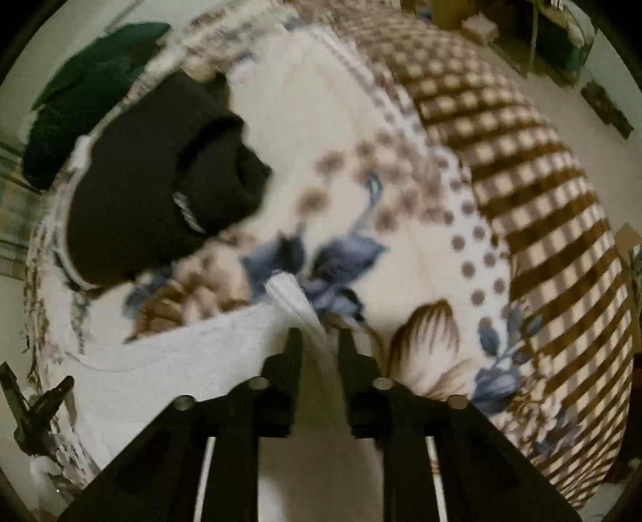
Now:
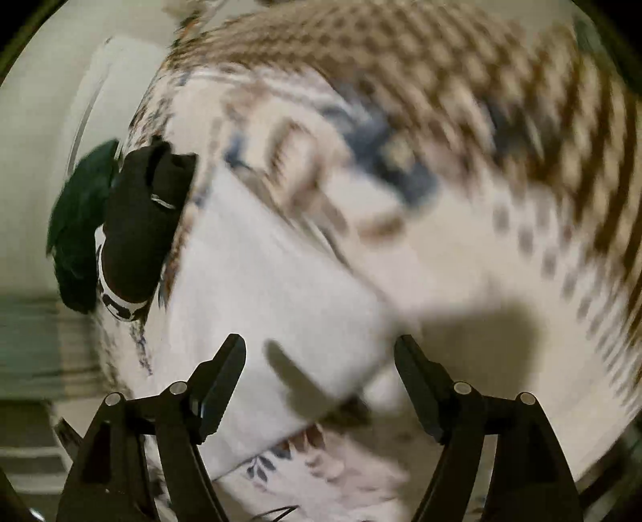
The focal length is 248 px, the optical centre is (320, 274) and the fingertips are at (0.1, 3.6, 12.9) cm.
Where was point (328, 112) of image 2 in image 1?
[485, 329]
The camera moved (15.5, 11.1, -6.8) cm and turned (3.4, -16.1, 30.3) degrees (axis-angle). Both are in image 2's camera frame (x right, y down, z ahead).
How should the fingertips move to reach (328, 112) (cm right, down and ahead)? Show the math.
In image 1: (485, 329)
Lens distortion: too large to triangulate
Depth ≈ 17.2 cm
Right of the camera ≈ 0.6 cm
Down from the camera ≈ -13.2 cm
Offset = (right, down, depth) - fingertips = (0.6, -13.2, 17.2) - (0.1, 3.6, 12.9) = (0.5, -16.8, 4.3) cm
Would closing now pinch that exact spot? no
